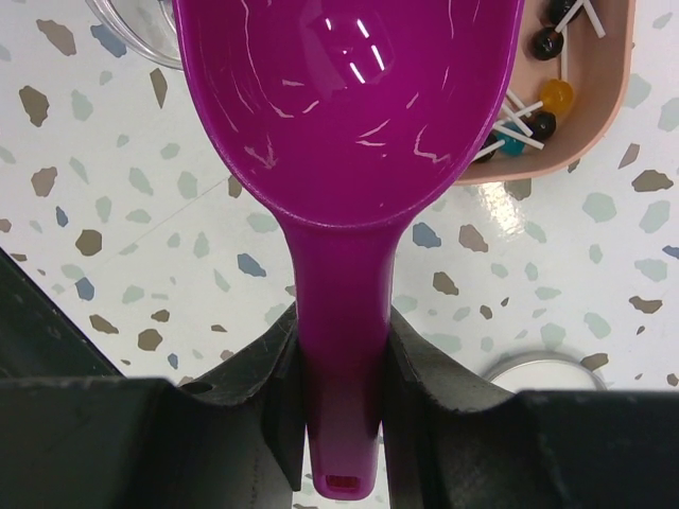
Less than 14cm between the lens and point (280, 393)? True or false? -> True
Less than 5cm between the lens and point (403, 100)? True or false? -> False
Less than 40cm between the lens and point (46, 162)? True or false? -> True
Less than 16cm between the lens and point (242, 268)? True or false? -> False
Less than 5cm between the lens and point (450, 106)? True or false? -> False
